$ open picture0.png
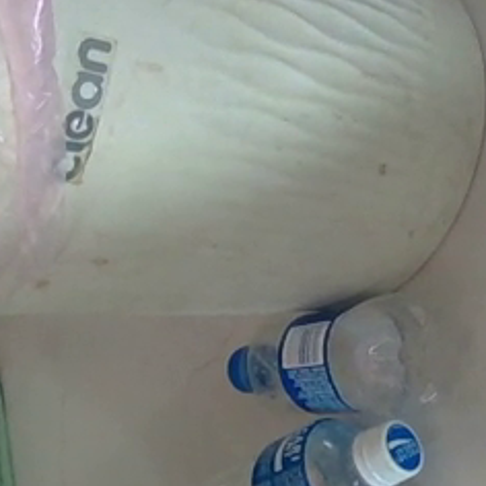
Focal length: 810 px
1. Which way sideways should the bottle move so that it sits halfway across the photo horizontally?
Left.
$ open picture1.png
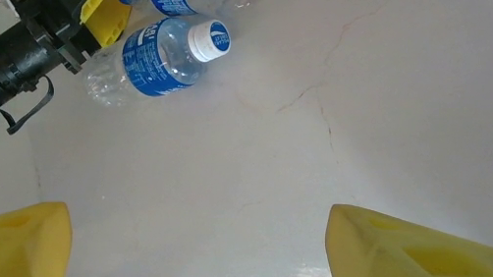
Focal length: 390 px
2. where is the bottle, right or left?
Left.
